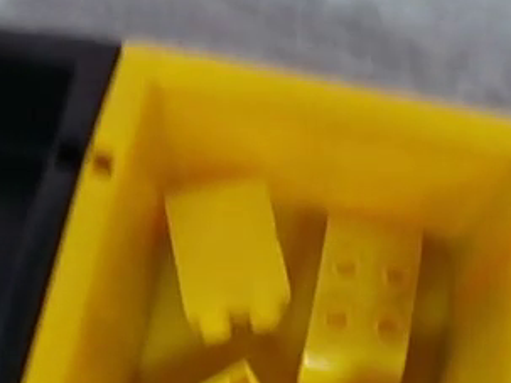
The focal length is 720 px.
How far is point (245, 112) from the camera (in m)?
0.19
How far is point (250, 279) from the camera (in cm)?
20.9
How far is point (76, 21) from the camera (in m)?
0.28
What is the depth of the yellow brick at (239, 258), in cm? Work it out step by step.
True span ~ 3.1 cm
Edge pixels: (177, 271), (280, 250)
Apparent span = sqrt((280 - 177)**2 + (271 - 250)**2) = 105 px
Depth = focal length * true span / apparent span = 720 * 3.1 / 105 = 21.3 cm
